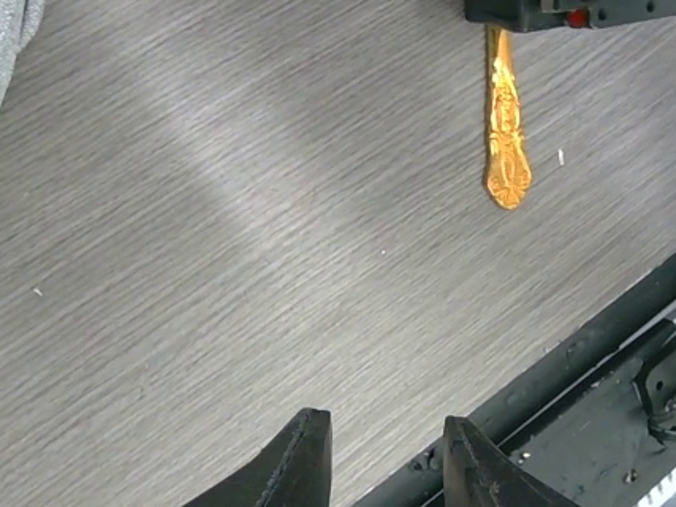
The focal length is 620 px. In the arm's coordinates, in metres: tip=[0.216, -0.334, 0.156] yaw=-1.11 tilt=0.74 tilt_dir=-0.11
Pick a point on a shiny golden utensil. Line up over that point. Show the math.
Shiny golden utensil: at (508, 171)
Going straight down, the gripper lands at: (243, 306)
Error right in the image ~ 0.135 m
Error up in the image ~ 0.057 m
Image right, in the arm's axes = (cos(yaw), sin(yaw)) = (cos(-1.11), sin(-1.11)) = (0.445, -0.896)
Image up, in the arm's axes = (-sin(yaw), cos(yaw)) = (0.896, 0.445)
Move = error right * image right + error up * image up = 0.135 * (0.445, -0.896) + 0.057 * (0.896, 0.445) = (0.111, -0.096) m
Goal = tip + move = (0.216, -0.334) + (0.111, -0.096) = (0.327, -0.430) m
Length of the move = sqrt(0.111**2 + (-0.096)**2) = 0.147 m
Lined up to begin with (within 0.02 m)? 0.147 >= 0.02, so no
